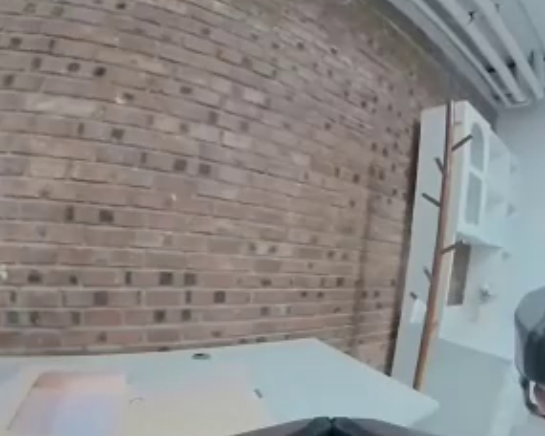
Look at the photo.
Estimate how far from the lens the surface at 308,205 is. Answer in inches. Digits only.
45.5
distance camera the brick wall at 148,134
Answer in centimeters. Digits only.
88.9
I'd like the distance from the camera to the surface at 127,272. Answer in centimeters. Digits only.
84.2
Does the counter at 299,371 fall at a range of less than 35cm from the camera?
nope
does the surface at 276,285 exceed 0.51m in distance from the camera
yep
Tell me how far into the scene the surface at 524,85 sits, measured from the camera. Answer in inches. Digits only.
69.1
